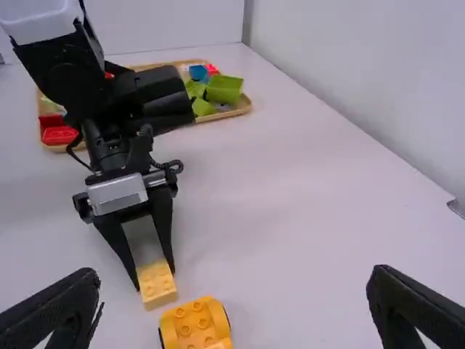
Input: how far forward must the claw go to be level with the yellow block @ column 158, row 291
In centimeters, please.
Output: 12.8 centimeters.
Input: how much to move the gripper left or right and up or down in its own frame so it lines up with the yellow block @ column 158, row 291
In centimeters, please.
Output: 7.3 centimeters to the left and 14.4 centimeters down.
